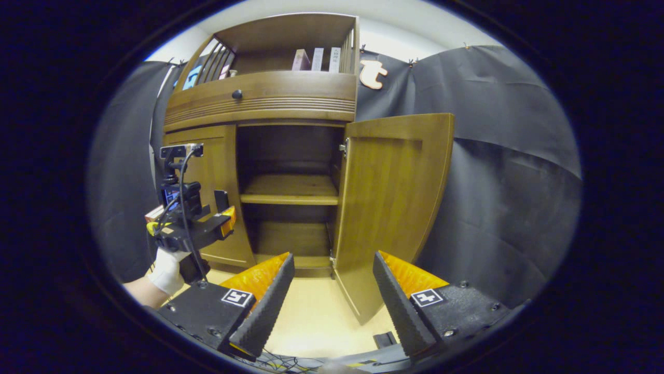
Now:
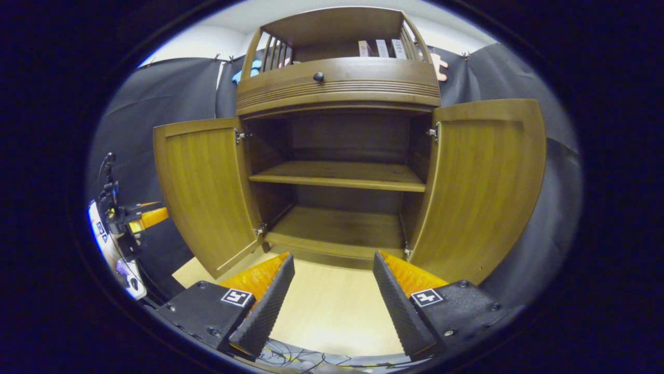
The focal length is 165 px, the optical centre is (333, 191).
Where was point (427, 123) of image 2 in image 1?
[341, 138]
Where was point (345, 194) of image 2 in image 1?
[270, 206]
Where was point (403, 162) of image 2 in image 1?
[326, 173]
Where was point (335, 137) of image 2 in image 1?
[258, 149]
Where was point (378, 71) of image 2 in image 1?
[297, 87]
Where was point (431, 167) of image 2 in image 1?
[341, 181]
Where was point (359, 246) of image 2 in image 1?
hidden
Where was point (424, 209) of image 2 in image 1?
[338, 220]
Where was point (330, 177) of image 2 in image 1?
[248, 194]
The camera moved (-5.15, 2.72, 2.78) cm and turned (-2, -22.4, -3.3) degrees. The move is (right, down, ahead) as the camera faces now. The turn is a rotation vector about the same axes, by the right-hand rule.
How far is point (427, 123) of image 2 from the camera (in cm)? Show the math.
In image 1: (341, 138)
Lens distortion: too large to triangulate
Depth ≈ 33.9 cm
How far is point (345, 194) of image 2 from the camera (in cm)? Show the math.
In image 1: (270, 206)
Lens distortion: small
With the camera's turn undone = (270, 206) rotated by (2, 22.4, 3.3) degrees = (337, 198)
Parallax in x = 337 − 345 = -8 px, too small to triangulate
Depth ≈ 78.6 cm
